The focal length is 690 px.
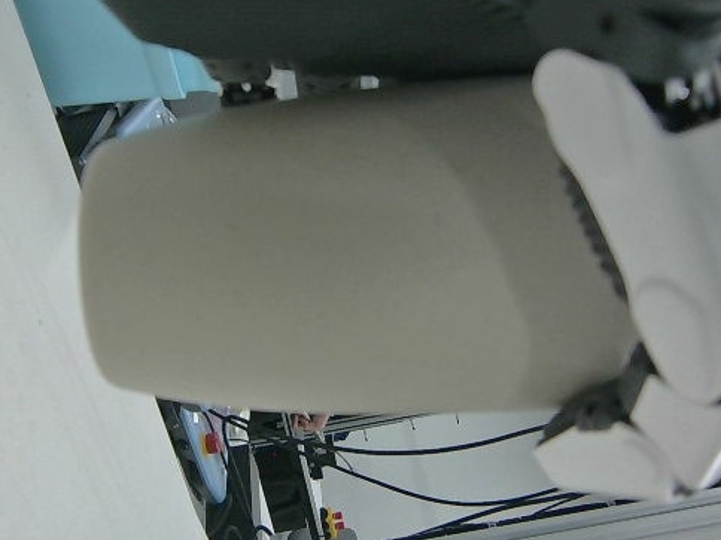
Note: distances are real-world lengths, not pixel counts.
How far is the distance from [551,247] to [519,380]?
2.1 cm

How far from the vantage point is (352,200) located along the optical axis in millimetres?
106

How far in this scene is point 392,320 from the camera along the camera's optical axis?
0.343 feet

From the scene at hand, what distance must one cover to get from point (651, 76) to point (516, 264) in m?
0.037

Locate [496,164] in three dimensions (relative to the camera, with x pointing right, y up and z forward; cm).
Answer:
(2.1, 1.6, 10.5)

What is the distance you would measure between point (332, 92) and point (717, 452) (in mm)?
79

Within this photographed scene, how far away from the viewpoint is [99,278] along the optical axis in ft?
0.370

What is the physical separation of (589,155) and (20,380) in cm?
34.4

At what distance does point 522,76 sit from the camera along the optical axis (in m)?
0.110

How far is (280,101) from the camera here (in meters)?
0.122

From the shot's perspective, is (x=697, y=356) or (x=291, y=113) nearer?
(x=697, y=356)

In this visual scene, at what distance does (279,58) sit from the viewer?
0.102 m

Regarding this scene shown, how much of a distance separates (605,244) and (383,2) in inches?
1.67

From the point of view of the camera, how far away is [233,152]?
115 millimetres

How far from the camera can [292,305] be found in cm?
10.6

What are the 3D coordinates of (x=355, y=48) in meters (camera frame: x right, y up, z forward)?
(-0.001, 0.032, 0.098)

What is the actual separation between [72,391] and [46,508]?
77 mm

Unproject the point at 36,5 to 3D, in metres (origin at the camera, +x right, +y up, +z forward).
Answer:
(-0.212, 0.174, 0.436)

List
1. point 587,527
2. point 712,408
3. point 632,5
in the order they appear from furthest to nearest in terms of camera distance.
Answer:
point 587,527 > point 712,408 > point 632,5

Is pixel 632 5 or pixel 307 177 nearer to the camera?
pixel 632 5

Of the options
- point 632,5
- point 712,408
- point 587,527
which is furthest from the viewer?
point 587,527

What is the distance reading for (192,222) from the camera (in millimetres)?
110
